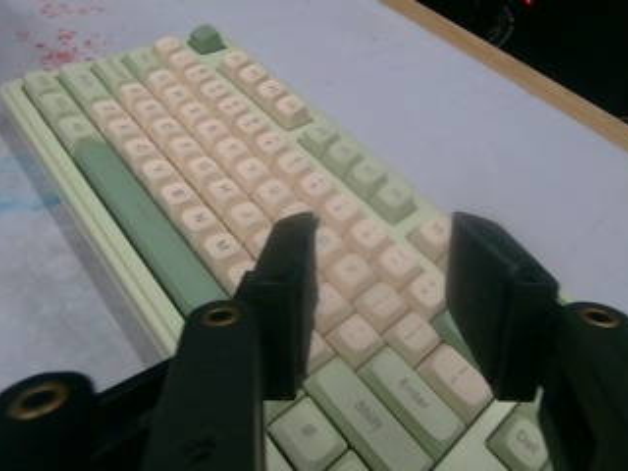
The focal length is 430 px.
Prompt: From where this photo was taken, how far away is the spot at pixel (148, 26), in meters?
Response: The camera is 0.360 m from the spot at pixel (148, 26).

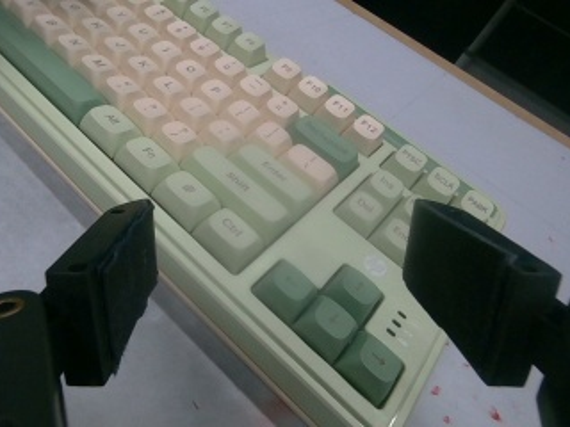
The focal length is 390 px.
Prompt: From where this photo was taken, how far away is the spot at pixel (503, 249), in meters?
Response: The camera is 0.076 m from the spot at pixel (503, 249).

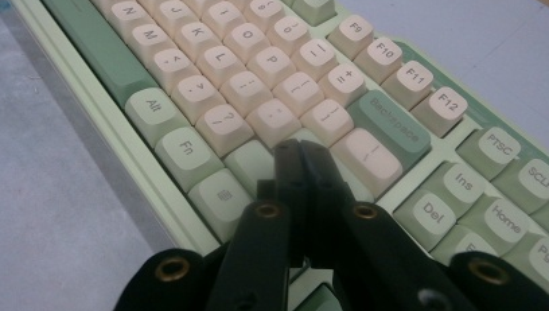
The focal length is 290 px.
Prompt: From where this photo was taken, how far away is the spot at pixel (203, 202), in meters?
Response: The camera is 0.101 m from the spot at pixel (203, 202).

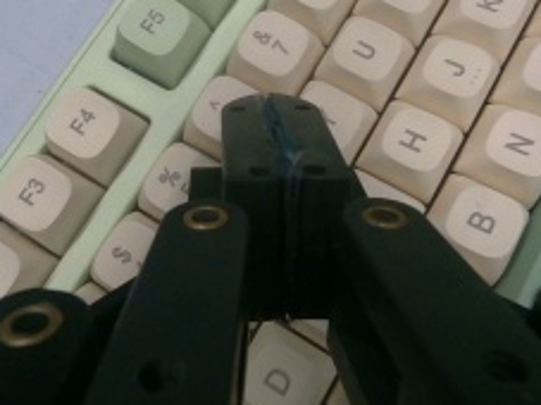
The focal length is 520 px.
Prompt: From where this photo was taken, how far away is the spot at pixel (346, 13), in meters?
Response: The camera is 0.121 m from the spot at pixel (346, 13).

